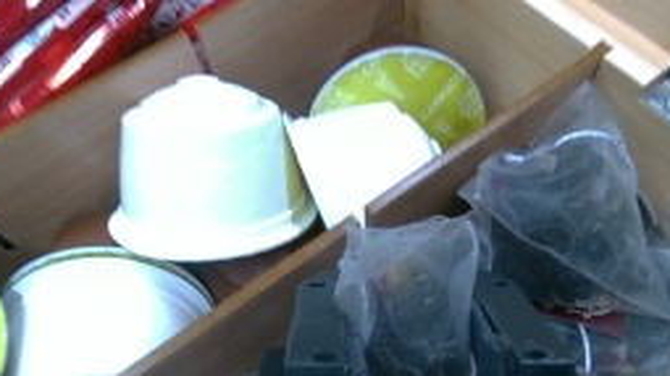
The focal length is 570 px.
The box seen at (545, 22) is the target; the vertical direction the cup needs to travel in the image is up.
The cup lies, in relation to the box seen at (545, 22), on the left side of it in the image.
